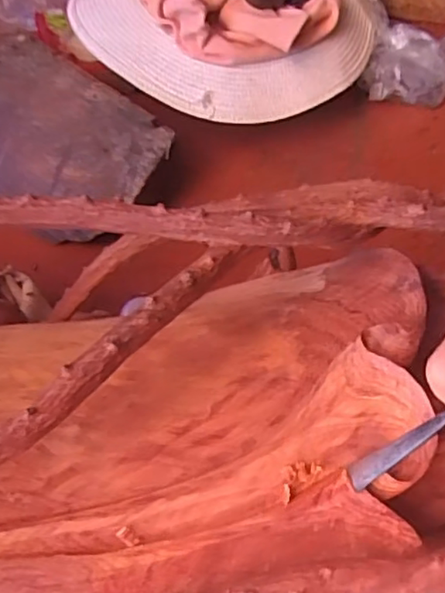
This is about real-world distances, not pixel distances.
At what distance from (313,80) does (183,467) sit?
454 mm

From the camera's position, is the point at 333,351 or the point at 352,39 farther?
the point at 352,39

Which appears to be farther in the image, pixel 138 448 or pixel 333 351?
pixel 333 351

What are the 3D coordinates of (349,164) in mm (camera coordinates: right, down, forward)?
(126, -129, 615)

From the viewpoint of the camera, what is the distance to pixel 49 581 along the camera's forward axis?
0.628 feet

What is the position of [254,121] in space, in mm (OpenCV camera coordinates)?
(28, -156, 562)

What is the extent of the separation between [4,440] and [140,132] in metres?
0.403

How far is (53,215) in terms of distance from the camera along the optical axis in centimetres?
22.3

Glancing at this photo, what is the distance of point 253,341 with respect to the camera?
257mm

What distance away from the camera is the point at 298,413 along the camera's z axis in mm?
235

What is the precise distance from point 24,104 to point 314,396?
43.6cm

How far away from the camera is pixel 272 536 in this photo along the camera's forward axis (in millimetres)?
216

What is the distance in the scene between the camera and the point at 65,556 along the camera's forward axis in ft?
0.636

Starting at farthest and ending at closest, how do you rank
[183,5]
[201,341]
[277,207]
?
[183,5], [277,207], [201,341]

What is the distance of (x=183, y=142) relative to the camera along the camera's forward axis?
0.574 metres

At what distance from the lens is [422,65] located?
25.05 inches

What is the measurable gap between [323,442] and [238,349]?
0.167 ft

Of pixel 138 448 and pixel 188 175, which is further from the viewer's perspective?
pixel 188 175

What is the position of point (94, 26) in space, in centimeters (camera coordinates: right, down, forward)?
(-11.8, -24.3, 57.0)

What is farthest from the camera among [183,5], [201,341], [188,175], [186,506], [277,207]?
[188,175]

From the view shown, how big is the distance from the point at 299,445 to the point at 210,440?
0.114 feet

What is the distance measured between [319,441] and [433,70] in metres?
0.526

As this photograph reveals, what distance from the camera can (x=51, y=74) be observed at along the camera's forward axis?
55.5 cm
